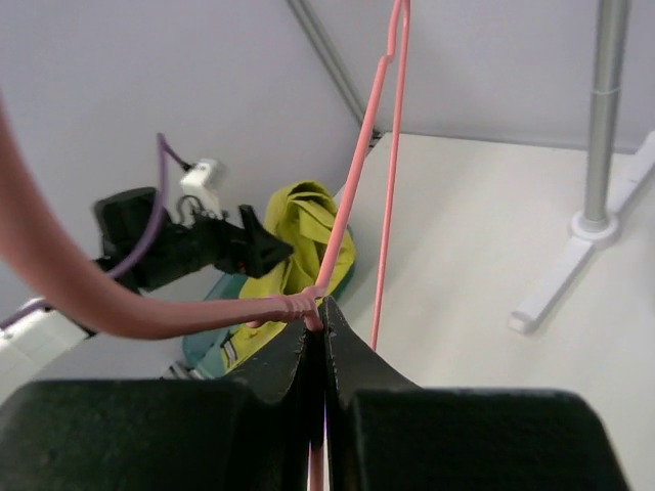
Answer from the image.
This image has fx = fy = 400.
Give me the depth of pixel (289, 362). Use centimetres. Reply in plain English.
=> The depth of pixel (289, 362) is 8.7 centimetres.
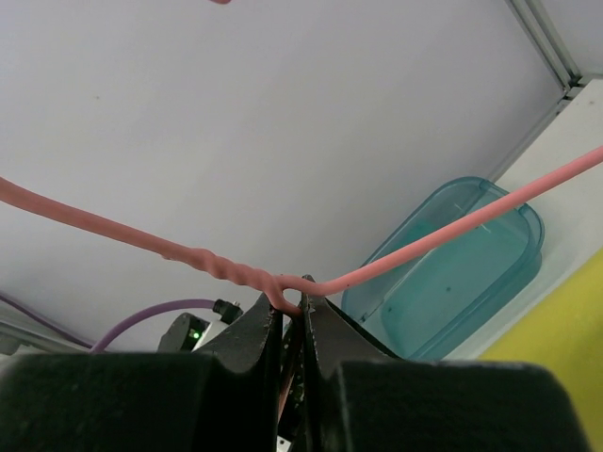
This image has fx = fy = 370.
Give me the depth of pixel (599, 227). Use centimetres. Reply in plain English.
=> The depth of pixel (599, 227) is 53.5 centimetres.
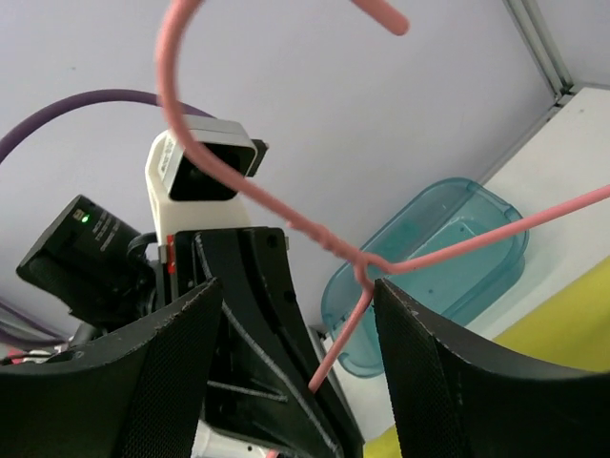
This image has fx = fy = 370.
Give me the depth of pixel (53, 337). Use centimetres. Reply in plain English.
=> The depth of pixel (53, 337) is 72.8 centimetres.
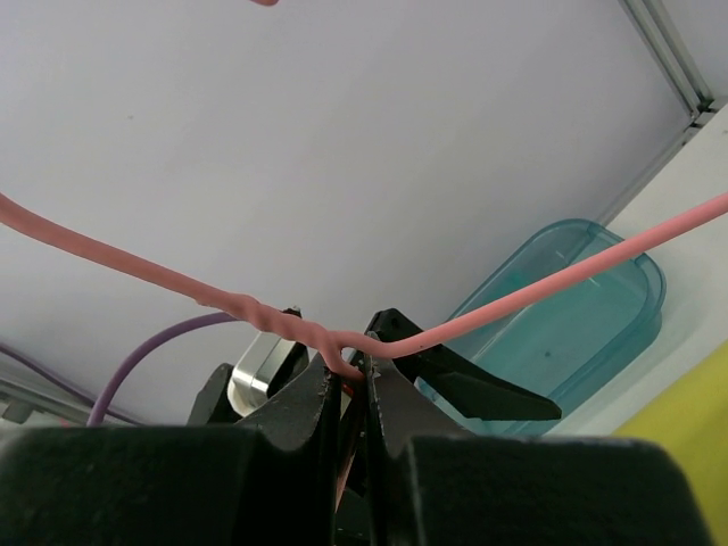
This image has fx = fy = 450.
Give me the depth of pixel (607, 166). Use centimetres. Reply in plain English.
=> The depth of pixel (607, 166) is 74.9 centimetres.
